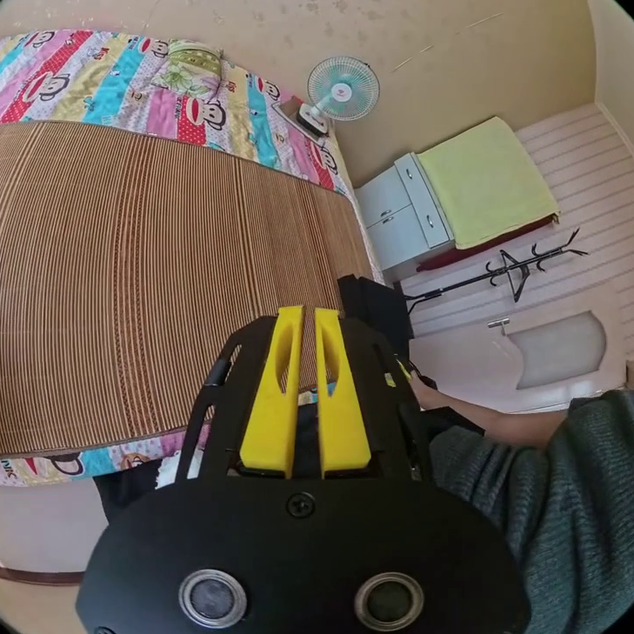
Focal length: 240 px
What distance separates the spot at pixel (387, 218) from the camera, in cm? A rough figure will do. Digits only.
222
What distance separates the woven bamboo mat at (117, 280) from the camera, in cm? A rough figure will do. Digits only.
46
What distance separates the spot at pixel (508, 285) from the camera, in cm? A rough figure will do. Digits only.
192
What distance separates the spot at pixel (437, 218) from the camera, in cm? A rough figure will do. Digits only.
191
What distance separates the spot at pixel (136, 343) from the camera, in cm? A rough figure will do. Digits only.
47
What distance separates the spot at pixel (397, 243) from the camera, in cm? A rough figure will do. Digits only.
220
